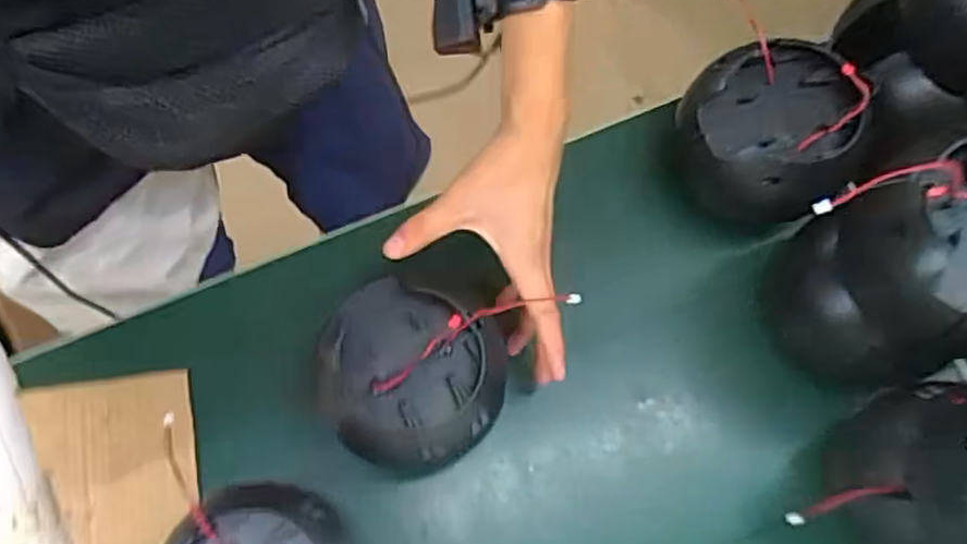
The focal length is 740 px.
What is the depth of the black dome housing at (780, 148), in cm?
56.6
